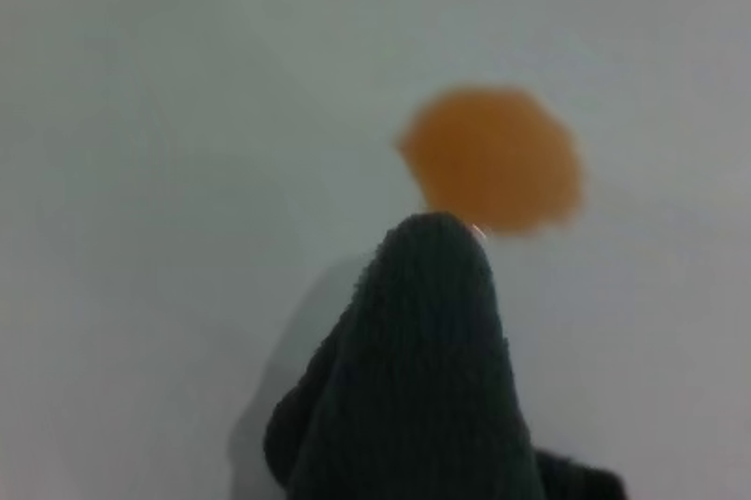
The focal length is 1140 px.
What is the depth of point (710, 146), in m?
0.268
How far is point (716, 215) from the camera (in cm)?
26.0
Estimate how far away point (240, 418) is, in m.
0.228
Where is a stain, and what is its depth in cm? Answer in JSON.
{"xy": [490, 155], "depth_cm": 26.1}
